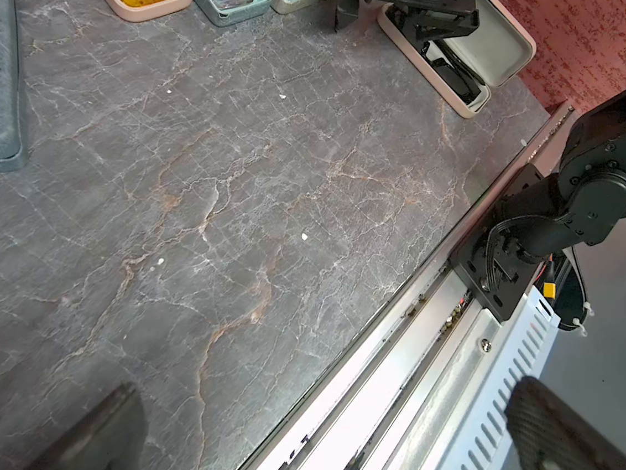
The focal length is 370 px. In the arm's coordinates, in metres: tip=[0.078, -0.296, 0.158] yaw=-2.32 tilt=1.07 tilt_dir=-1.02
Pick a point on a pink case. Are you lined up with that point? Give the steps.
Pink case: at (145, 12)
Going straight down, the gripper lands at: (211, 412)
Error right in the image ≈ -0.095 m
Error up in the image ≈ 0.262 m
Image right, in the arm's axes = (cos(yaw), sin(yaw)) = (cos(-2.32), sin(-2.32)) = (-0.681, -0.732)
Image up, in the arm's axes = (-sin(yaw), cos(yaw)) = (0.732, -0.681)
Move = error right · image right + error up · image up = -0.095 · (-0.681, -0.732) + 0.262 · (0.732, -0.681) = (0.256, -0.109) m
New position = tip + move = (0.078, -0.296) + (0.256, -0.109) = (0.334, -0.405) m
Distance to move = √(0.256² + (-0.109)²) = 0.278 m
Lined up (within 0.02 m)? 0.278 ≥ 0.02, so no
